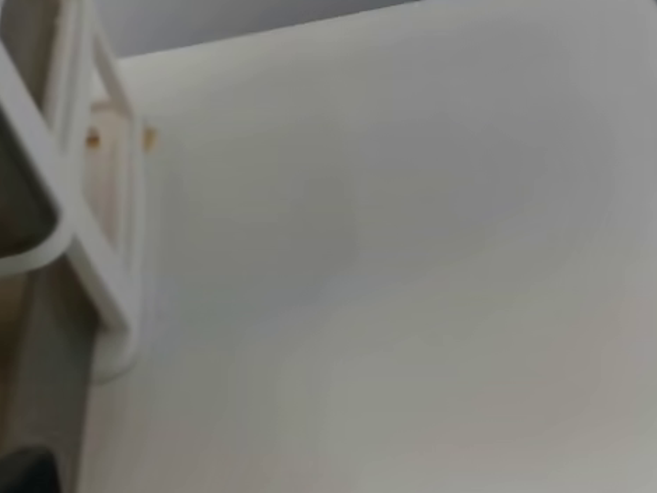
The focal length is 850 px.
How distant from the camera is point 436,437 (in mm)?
408

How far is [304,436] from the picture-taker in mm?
418

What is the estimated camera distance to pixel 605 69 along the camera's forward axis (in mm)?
571

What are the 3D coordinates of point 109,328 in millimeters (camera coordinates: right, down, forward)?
(-115, 43, 454)

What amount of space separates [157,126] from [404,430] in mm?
293

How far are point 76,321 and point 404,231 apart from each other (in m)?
0.189

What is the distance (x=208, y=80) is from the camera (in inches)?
24.38

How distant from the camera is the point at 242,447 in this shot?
0.419 m

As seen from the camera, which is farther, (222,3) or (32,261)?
(222,3)

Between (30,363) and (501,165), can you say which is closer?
(30,363)

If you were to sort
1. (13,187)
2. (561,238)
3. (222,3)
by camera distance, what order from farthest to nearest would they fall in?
(222,3) > (561,238) > (13,187)

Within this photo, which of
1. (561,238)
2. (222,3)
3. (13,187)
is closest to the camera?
(13,187)

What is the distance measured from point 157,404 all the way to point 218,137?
20.6 centimetres

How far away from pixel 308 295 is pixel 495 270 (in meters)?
0.105

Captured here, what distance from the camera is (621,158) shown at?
20.24 inches

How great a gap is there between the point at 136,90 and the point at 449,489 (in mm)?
375

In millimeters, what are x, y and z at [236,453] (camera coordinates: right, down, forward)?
(-45, 101, 418)

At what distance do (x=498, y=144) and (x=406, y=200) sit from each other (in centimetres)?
7.4

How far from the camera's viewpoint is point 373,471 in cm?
40.1

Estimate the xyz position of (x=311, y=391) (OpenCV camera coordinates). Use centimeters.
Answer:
(-0.9, 7.4, 43.4)

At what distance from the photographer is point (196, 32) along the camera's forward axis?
78.1cm

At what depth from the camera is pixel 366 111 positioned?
575mm

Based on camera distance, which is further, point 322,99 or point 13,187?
point 322,99
